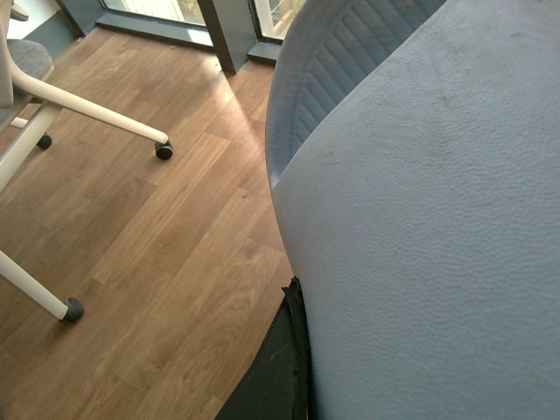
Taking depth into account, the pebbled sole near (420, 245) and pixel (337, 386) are 3.2 centimetres apart.
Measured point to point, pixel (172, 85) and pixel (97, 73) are 35.3 centimetres apart.
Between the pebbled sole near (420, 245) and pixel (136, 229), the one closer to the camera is the pebbled sole near (420, 245).
